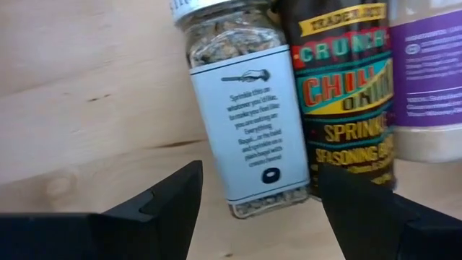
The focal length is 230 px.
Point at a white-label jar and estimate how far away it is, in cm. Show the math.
Pixel: (245, 115)
Edges: (200, 111), (294, 84)
Apparent size = sqrt((294 - 200)^2 + (111 - 84)^2) = 98 px
True size: about 4.0 cm
Distance from the camera = focal length * true size / apparent size = 230 * 4.0 / 98 = 9.4 cm
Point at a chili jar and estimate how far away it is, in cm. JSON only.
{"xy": [339, 108], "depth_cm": 9.7}
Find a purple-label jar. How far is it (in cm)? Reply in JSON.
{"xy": [426, 79], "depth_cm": 10.1}
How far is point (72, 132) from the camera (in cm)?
13.1
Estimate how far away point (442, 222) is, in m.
0.06
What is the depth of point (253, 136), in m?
0.10
